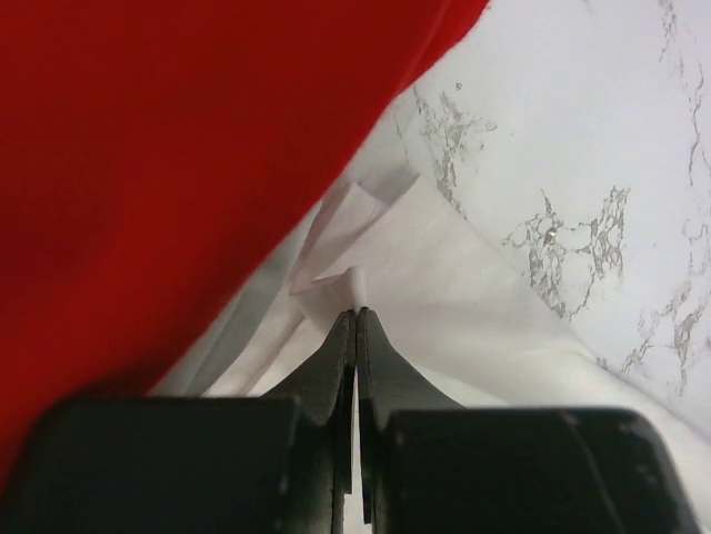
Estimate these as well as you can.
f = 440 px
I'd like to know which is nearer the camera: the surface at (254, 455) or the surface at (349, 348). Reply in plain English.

Of the surface at (254, 455) and the surface at (349, 348), the camera is closer to the surface at (254, 455).

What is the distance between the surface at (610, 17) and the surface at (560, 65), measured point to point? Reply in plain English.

distance from the surface at (610, 17) to the surface at (560, 65) is roughly 4.3 centimeters

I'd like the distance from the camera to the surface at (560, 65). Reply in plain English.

The surface at (560, 65) appears at a camera distance of 22.6 centimeters.

